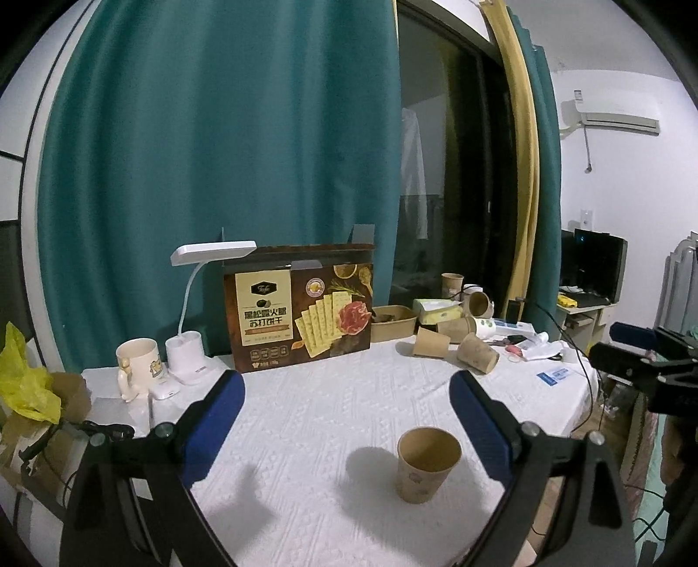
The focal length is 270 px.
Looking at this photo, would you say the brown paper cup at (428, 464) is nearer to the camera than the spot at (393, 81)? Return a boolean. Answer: True
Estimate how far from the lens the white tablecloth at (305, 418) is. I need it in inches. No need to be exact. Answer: 16
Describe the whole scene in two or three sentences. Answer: A table with a white cloth stands in front of a window with teal curtains, and dark gripper jaws reach in from the bottom of the view. On the table are several brown paper cups, a white lamp, a mug and a large printed food box. A computer monitor and a wall-mounted air conditioner are visible in the background on the right.
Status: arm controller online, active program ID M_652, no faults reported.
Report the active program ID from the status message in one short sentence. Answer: The active program ID is M_652.
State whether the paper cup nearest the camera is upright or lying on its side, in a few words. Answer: It is upright.
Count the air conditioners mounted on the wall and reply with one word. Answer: One
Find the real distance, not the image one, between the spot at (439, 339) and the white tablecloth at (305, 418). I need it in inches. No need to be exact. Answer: 14
